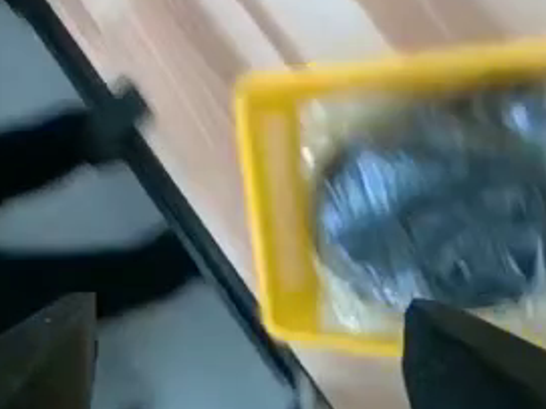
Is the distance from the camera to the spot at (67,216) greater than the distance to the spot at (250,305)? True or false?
true
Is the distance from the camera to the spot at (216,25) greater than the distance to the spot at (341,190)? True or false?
true
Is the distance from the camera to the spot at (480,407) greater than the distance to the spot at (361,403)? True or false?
false
